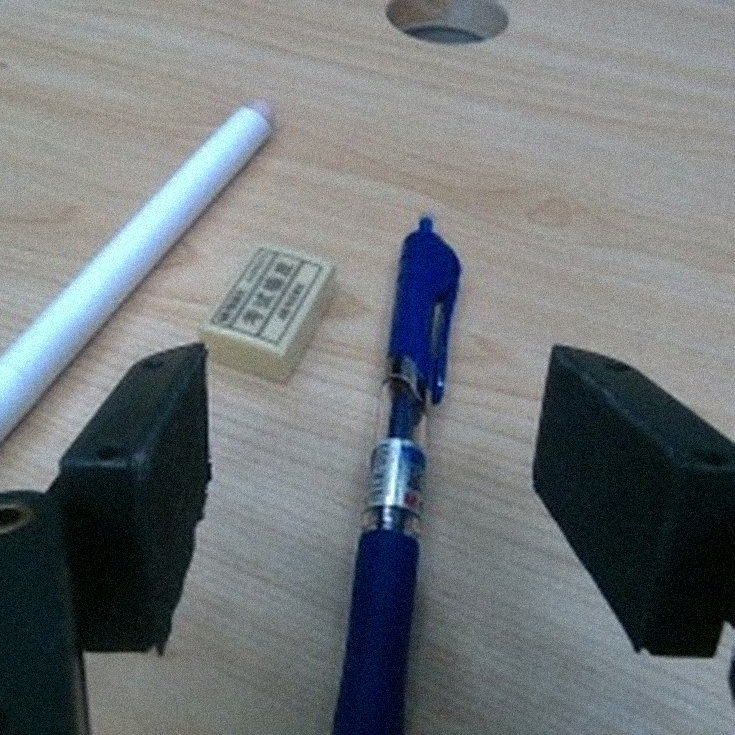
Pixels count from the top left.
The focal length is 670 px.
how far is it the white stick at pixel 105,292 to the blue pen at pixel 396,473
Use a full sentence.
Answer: The blue pen at pixel 396,473 lies at a distance from the white stick at pixel 105,292 of about 9 centimetres.
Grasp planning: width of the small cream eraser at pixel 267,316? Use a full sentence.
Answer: The breadth of the small cream eraser at pixel 267,316 is about 2 centimetres.
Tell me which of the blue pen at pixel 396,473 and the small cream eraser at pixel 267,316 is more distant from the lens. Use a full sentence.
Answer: Of the pair the blue pen at pixel 396,473 and the small cream eraser at pixel 267,316, the one farther out is the small cream eraser.
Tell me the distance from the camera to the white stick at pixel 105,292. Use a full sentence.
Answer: The distance between the lens and the white stick at pixel 105,292 is 17 centimetres.
